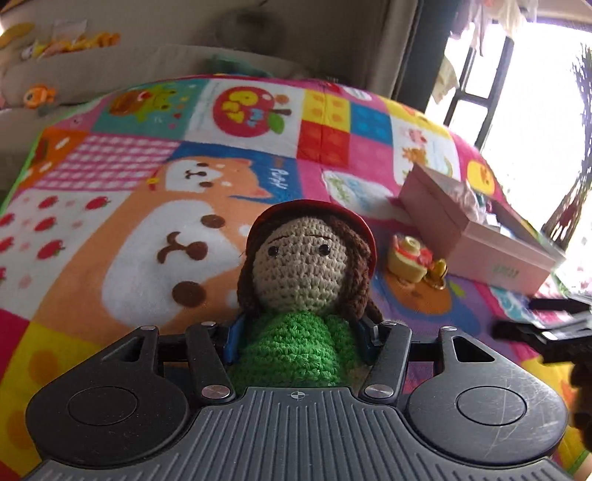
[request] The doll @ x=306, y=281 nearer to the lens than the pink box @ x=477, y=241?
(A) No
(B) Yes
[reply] B
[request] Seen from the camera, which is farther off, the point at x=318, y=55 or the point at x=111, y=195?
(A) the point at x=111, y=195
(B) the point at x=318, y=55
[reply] B
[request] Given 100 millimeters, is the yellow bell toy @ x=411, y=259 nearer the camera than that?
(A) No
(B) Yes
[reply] A
